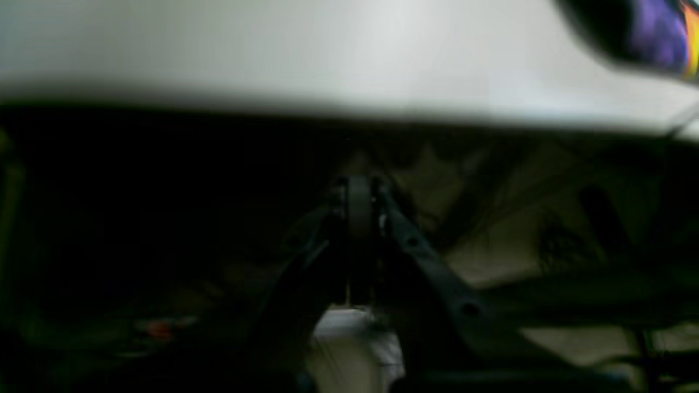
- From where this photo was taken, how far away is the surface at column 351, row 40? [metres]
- 0.18 m.
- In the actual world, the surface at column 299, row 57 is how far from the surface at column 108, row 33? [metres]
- 0.10 m.
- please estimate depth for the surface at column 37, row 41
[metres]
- 0.14 m.
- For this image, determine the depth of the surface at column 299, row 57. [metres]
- 0.17 m.
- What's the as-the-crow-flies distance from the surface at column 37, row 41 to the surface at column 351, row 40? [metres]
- 0.16 m.
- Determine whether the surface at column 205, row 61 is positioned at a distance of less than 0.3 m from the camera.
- Yes.
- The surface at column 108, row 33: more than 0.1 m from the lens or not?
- Yes.
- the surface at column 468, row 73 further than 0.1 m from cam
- Yes.
